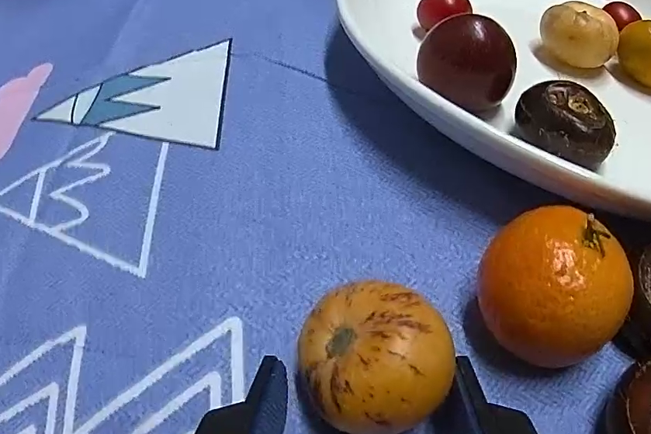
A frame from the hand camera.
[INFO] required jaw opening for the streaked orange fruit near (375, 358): 1.4 inches.
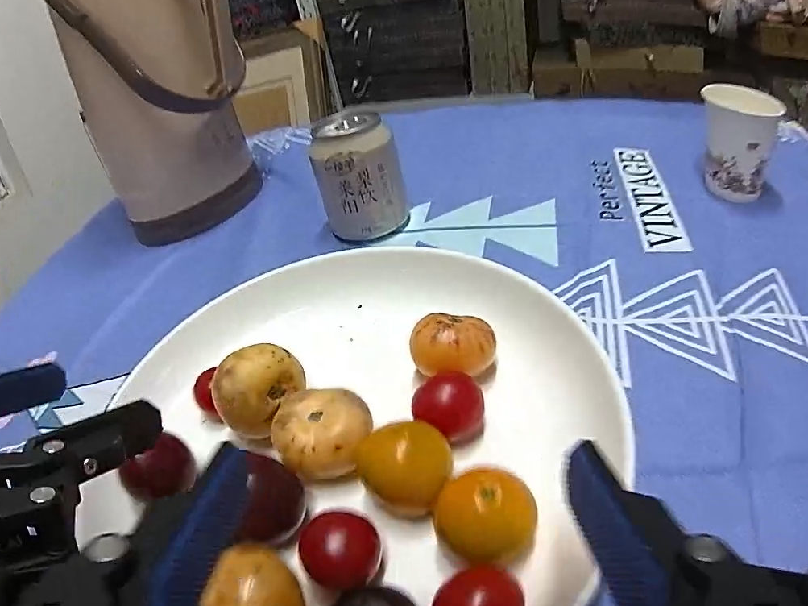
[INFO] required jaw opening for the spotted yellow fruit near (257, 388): 1.3 inches.
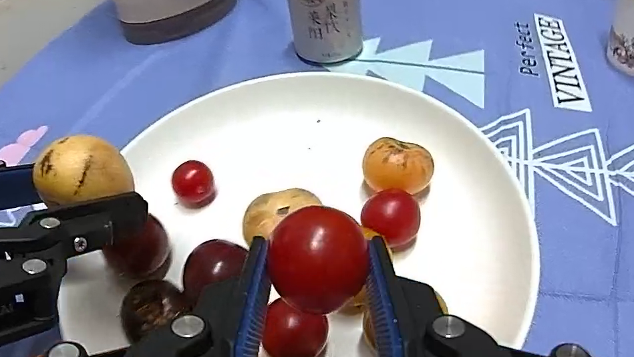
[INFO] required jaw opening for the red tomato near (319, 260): 1.0 inches.
